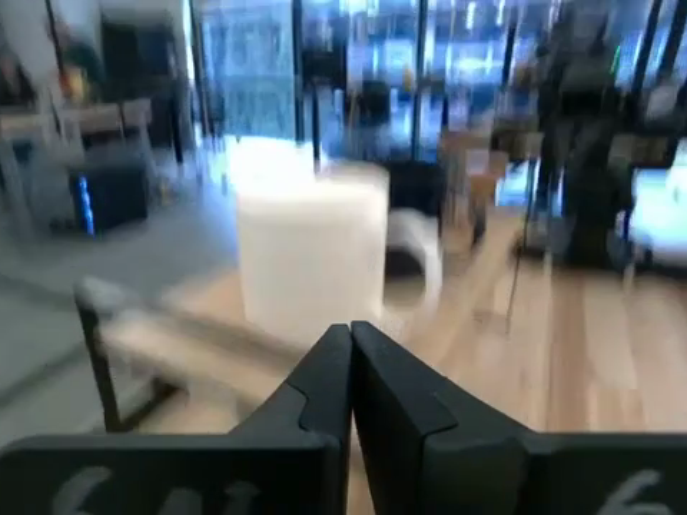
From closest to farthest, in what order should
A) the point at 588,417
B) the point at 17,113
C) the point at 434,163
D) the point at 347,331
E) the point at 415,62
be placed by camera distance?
1. the point at 347,331
2. the point at 434,163
3. the point at 588,417
4. the point at 17,113
5. the point at 415,62

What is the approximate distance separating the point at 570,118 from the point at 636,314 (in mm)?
269

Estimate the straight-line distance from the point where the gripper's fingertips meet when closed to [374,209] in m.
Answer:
0.137

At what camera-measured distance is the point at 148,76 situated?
347.9 centimetres

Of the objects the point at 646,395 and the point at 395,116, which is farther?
the point at 395,116

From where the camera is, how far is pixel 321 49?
12.032ft

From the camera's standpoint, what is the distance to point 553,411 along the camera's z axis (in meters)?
0.447

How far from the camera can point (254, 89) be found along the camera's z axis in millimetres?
3876

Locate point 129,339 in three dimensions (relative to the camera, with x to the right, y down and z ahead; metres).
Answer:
(-0.130, 0.050, 0.270)

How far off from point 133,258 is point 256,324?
2.651 metres

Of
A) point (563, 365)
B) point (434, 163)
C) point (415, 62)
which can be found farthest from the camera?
point (415, 62)

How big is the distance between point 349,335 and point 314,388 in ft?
0.091

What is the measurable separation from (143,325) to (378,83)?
144.40 inches

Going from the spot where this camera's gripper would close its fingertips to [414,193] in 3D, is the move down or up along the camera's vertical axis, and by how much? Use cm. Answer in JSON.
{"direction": "up", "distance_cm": 6.4}

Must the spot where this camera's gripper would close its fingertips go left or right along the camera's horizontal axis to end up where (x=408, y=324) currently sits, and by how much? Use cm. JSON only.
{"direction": "right", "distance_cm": 4.0}

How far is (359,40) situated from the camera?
11.779ft

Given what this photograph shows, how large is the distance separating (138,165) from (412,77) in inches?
83.44

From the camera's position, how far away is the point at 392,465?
0.237 feet

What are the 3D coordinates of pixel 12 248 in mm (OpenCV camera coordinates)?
(-2078, -59, 2721)

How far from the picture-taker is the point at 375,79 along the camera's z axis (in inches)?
143.67

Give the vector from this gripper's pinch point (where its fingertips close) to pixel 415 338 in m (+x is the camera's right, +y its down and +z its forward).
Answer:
(0.042, 0.028, 0.173)

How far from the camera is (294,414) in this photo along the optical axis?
0.062 m

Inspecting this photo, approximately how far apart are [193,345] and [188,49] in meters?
4.016

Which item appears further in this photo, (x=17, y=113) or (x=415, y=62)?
(x=415, y=62)

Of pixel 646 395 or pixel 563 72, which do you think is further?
pixel 563 72

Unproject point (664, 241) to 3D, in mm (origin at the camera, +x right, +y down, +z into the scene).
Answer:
(525, -27, 803)

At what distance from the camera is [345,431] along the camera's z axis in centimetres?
6.1
